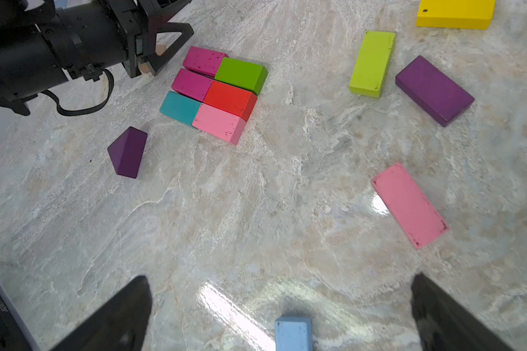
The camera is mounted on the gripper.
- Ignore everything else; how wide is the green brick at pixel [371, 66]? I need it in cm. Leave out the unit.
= 3
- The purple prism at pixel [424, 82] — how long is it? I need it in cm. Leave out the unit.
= 6
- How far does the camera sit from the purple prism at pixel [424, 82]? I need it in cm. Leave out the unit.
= 24
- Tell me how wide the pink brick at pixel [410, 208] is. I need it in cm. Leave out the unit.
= 3
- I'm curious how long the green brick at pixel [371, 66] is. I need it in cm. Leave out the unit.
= 6
